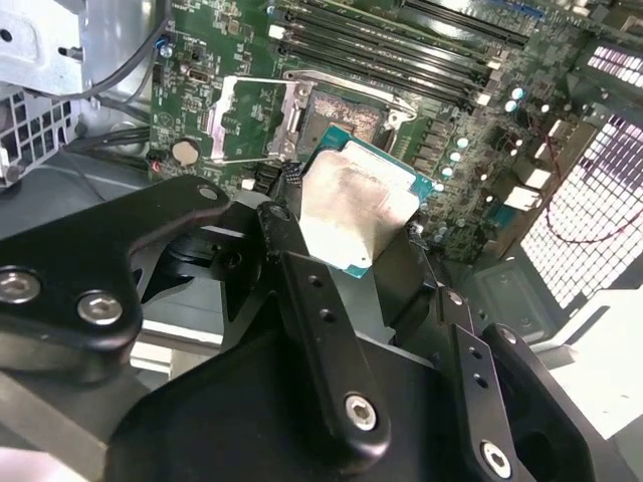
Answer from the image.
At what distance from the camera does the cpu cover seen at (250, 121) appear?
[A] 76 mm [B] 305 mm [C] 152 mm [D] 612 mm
[B] 305 mm

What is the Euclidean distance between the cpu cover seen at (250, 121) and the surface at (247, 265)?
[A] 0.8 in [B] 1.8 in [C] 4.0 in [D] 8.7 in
[D] 8.7 in

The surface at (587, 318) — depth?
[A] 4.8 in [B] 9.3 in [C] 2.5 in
[B] 9.3 in

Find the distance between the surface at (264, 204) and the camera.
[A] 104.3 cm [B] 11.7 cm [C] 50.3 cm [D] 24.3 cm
[B] 11.7 cm

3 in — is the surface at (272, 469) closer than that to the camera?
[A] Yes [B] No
[A] Yes

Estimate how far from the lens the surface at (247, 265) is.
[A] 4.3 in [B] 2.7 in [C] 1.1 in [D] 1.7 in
[A] 4.3 in

